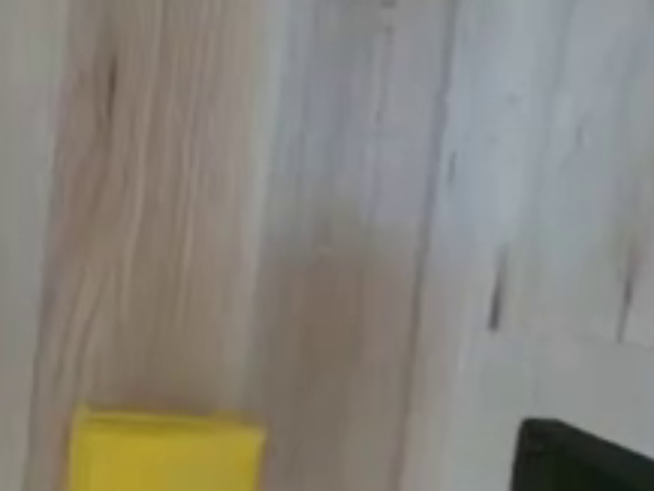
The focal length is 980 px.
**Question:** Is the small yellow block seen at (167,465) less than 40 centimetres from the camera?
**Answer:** yes

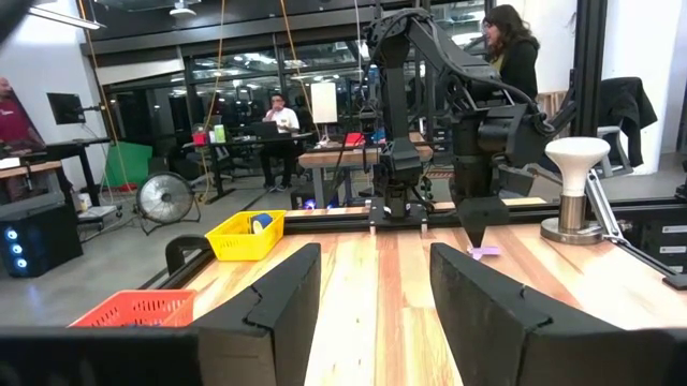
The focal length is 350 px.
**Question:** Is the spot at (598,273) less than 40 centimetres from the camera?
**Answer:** no

